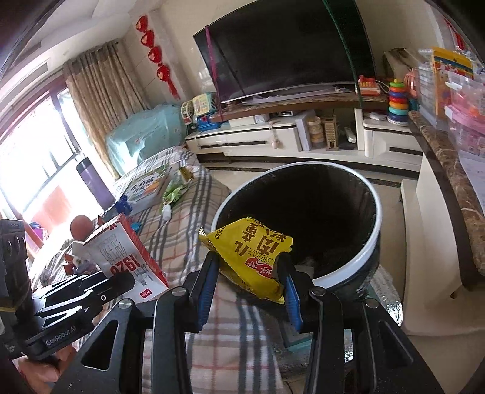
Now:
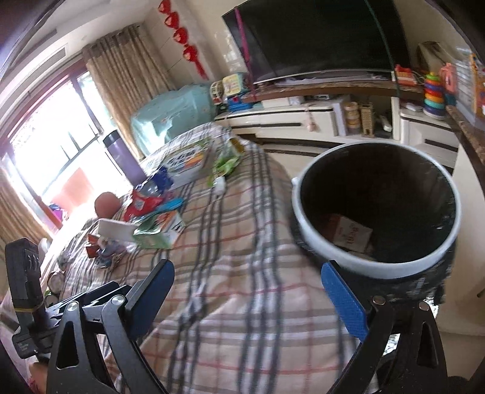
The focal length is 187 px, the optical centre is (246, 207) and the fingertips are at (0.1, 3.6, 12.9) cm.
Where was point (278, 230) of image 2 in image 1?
[200, 251]
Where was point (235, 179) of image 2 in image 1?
[179, 206]
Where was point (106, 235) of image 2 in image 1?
[79, 255]
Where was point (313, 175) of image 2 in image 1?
[241, 199]
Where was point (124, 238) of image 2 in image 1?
[94, 258]
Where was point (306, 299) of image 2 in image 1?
[215, 309]
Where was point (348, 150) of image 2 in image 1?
[275, 174]
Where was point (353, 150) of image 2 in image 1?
[281, 173]
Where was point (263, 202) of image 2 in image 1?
[195, 227]
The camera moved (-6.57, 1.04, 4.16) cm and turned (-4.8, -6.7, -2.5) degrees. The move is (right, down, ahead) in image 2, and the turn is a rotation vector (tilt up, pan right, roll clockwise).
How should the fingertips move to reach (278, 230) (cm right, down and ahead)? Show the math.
In image 1: (200, 251)
Lens distortion: small
Without the rotation = (200, 251) rotated by (4.8, 6.7, 2.5) degrees = (222, 232)
Shift in x = 222 - 278 = -56 px
Pixels from centre = 222 - 246 = -24 px
Depth = (focal length · move right - pixels from centre · move ahead) / shift = (187 · (-6.57) - (-24) · 4.16) / (-56) = (-1228.59 - (-99.84)) / (-56) = -1128.75 / (-56) = 20.2 cm
Right of the camera = (x - centre x) · depth / focal length = (278 - 246) · 20.2 / 187 = 3.5 cm
Down from the camera = (y - centre y) · depth / focal length = (230 - 207) · 20.2 / 187 = 2.5 cm
From the fingertips = (right, down, depth) - fingertips = (3.5, 2.5, 20.2) - (0.1, 3.6, 12.9) = (3.4, -1.1, 7.3) cm
Would the fingertips close on that exact spot? no
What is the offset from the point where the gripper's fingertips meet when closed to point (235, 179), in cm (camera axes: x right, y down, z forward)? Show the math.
In image 1: (179, 206)
Lens distortion: too large to triangulate
Estimated depth ≈ 30.1 cm
Right of the camera = (x - centre x) · depth / focal length = (235 - 246) · 30.1 / 187 = -1.8 cm
Down from the camera = (y - centre y) · depth / focal length = (179 - 207) · 30.1 / 187 = -4.5 cm
From the fingertips = (right, down, depth) - fingertips = (-1.8, -4.5, 30.1) - (0.1, 3.6, 12.9) = (-1.9, -8.1, 17.2) cm
Would the fingertips close on that exact spot? no
